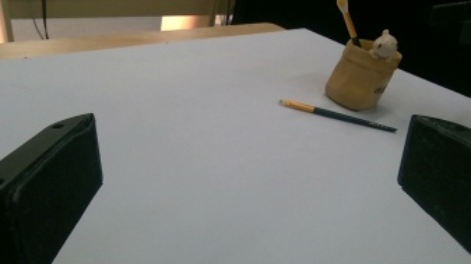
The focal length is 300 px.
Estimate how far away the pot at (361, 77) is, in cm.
37.1
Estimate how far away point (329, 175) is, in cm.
28.1
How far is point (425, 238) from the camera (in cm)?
23.9
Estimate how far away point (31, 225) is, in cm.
6.1
